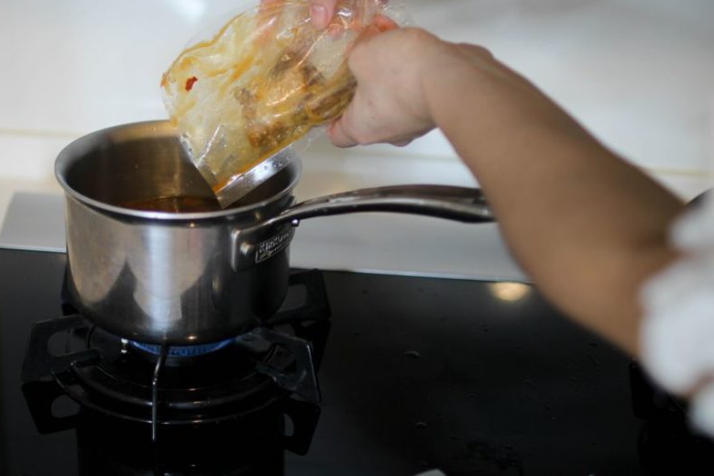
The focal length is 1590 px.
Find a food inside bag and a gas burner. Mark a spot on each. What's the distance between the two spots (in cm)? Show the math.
Food inside bag: pixel (266, 85), depth ≈ 110.1 cm
Gas burner: pixel (181, 371), depth ≈ 113.9 cm
Gap in the image plane ≈ 21.1 cm
Depth gap = 113.9 - 110.1 = 3.8 cm
Total distance = √(gap in the image plane² + depth gap²) = √(21.1² + 3.8²) = 21.4 cm
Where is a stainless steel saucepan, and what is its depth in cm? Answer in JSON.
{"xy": [202, 241], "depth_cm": 105.9}
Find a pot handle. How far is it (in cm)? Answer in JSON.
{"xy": [360, 202], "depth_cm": 101.4}
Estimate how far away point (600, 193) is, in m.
0.785
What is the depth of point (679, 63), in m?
1.339
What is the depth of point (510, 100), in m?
0.866
